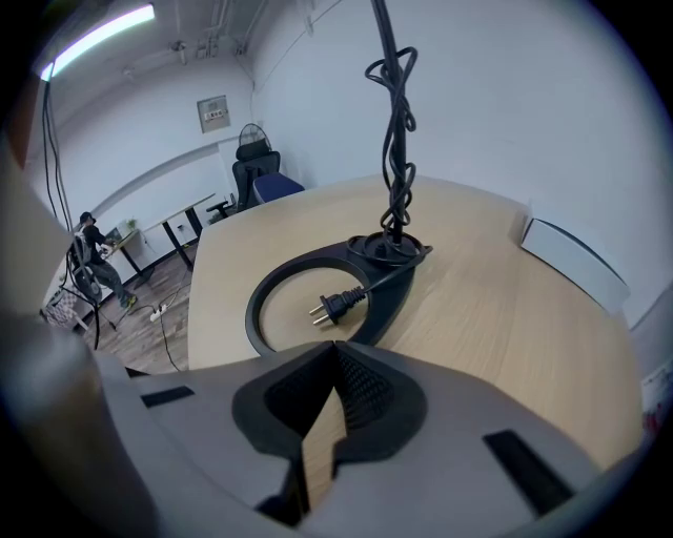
Question: What is the depth value of the plug located at (334, 306), in metres? Format: JSON
Answer: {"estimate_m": 0.141}

Question: Which one's nearer, the spot at pixel (362, 298) or the spot at pixel (215, 182)? Format: JSON
Answer: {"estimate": "spot at pixel (362, 298)"}

Question: Give an estimate of the distance between the spot at pixel (352, 158) and the thin stem located at (394, 137). Give it in metres. Format: JSON
Answer: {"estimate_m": 1.145}

Question: The thin stem located at (394, 137) closer than the spot at pixel (352, 158)? Format: JSON
Answer: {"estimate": true}

Question: What's the camera's distance to the spot at pixel (446, 140), in metres? Format: JSON
Answer: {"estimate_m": 0.537}

Question: Which is closer to where the photo was taken from, the spot at pixel (454, 243) or the spot at pixel (285, 331)? Format: JSON
Answer: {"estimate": "spot at pixel (285, 331)"}

Question: Need depth of the spot at pixel (402, 284) from the camera. Give it in metres. Format: JSON
Answer: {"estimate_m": 0.156}

Question: What is the distance between the plug located at (334, 306) and the spot at pixel (454, 243), measured point to point, in metres? Format: JSON
Answer: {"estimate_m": 0.236}

